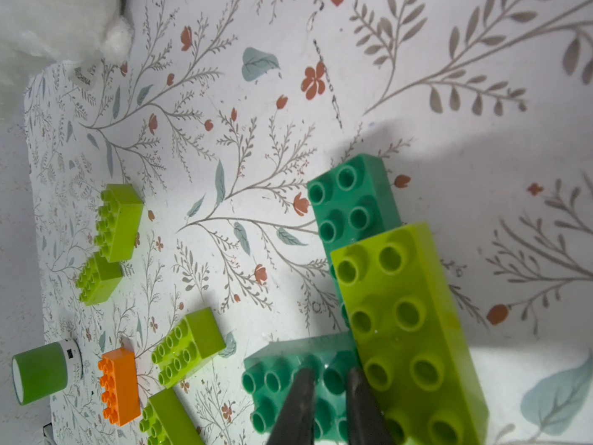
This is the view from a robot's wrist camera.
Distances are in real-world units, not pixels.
need distance the spot at x=474, y=429 to the spot at x=93, y=214
Answer:
42.1cm.
What depth would a depth sensor at the camera report for the spot at x=471, y=5?
Answer:
9.9cm.
I need to know which of the spot at x=108, y=412 and the spot at x=152, y=62 is farther from the camera.
Answer:
The spot at x=108, y=412.
Depth estimate for the spot at x=73, y=275, please.
Answer:
43.9cm.
Which is nearest the camera out of the spot at x=474, y=429 and the spot at x=93, y=214?
Answer:
The spot at x=474, y=429.
